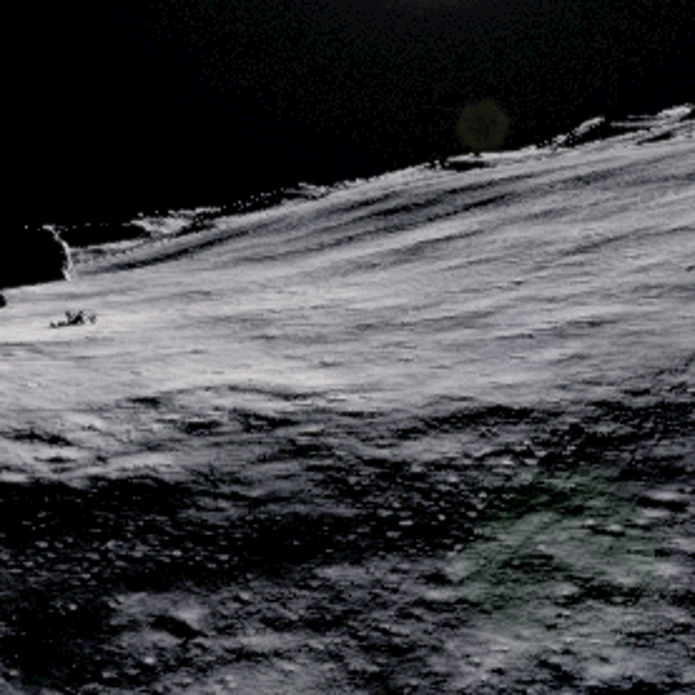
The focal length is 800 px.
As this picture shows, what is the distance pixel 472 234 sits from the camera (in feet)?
206

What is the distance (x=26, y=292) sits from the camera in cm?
7874

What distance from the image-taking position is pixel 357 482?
59.9 ft

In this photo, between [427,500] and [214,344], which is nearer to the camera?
[427,500]

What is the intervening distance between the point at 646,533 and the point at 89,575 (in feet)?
33.3

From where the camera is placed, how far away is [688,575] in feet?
40.7

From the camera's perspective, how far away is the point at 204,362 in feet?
99.5

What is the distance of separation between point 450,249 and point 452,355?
31.7m

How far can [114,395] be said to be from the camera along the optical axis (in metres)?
27.1

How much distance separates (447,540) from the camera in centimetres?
1528

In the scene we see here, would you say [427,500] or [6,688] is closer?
[6,688]

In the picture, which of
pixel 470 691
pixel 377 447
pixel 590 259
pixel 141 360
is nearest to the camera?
pixel 470 691

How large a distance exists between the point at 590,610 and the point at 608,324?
15.2 metres

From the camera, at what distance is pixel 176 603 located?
15.4 m

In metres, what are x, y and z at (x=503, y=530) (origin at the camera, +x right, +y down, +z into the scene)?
(2.97, 3.28, 15.11)

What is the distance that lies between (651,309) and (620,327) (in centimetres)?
207

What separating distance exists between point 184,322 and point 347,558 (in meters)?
28.4

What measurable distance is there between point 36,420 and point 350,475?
1079 cm

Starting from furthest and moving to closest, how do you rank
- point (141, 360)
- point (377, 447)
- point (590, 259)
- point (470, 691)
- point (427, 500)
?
point (590, 259) > point (141, 360) > point (377, 447) > point (427, 500) > point (470, 691)

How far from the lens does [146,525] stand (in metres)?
18.2

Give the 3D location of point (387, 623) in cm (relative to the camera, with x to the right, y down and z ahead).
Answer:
(79, 421, 1348)

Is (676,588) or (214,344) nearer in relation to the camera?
(676,588)

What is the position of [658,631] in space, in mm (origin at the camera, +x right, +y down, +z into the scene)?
(4467, 3963, 11465)
